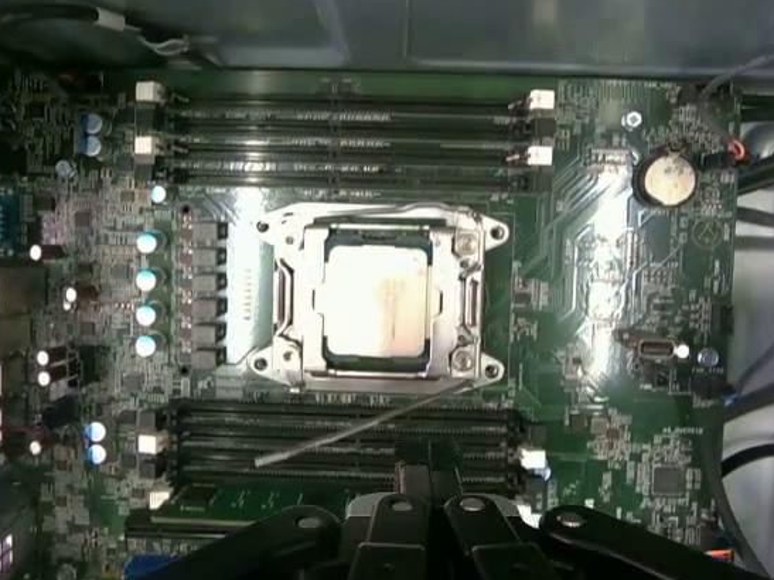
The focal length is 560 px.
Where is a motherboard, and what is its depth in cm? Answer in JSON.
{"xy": [283, 258], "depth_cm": 22.6}
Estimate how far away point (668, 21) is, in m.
0.170
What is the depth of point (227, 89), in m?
0.227
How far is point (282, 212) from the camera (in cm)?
22.8
